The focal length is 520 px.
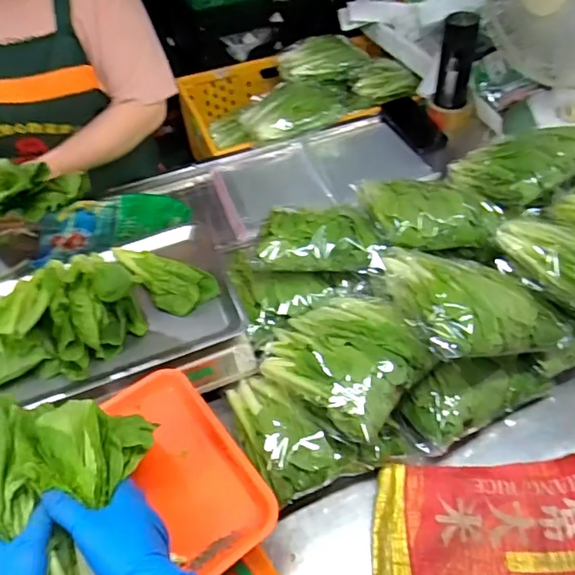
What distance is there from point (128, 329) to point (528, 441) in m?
0.550

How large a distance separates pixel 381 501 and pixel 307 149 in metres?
0.790

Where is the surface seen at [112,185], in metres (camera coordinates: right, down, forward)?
(-0.373, -0.219, 1.109)

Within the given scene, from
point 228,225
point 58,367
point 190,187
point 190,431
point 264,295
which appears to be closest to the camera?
point 190,431

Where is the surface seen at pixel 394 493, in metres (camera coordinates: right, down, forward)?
(0.129, 0.247, 0.623)

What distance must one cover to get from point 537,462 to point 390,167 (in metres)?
0.662

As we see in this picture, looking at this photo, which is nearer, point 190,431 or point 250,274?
point 190,431

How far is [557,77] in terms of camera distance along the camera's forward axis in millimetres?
1071

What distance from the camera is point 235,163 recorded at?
1134mm

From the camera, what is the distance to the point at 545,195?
840 millimetres

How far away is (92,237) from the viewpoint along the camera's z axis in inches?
39.91

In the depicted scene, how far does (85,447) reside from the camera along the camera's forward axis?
45.2 cm

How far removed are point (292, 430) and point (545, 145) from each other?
60.2 centimetres

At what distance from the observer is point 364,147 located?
1.148m

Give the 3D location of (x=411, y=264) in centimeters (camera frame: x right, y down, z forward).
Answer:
(15.8, -3.0, 66.3)

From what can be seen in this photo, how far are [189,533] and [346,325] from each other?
1.002 ft

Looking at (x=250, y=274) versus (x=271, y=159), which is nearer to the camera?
(x=250, y=274)

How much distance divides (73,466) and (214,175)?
78.2cm

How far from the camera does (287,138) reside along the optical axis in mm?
1161

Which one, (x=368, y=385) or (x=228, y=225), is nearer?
(x=368, y=385)

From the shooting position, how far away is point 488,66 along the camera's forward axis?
1286mm

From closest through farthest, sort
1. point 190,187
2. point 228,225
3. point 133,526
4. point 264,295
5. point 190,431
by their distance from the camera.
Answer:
point 133,526
point 190,431
point 264,295
point 228,225
point 190,187

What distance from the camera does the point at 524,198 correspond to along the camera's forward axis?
78.0cm
